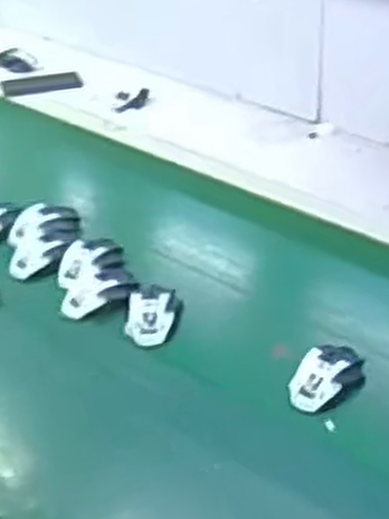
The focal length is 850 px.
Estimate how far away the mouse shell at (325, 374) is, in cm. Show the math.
Endpoints: (290, 379), (364, 379)
Actual size ~ 9.4 cm
Apparent size = 364 - 290 = 74 px
Depth = focal length * actual size / apparent size = 850 * 9.4 / 74 = 108.0 cm
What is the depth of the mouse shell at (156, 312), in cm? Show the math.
Endpoints: (153, 284), (153, 347)
Actual size ~ 8.7 cm
Apparent size = 347 - 284 = 63 px
Depth = focal length * actual size / apparent size = 850 * 8.7 / 63 = 117.4 cm
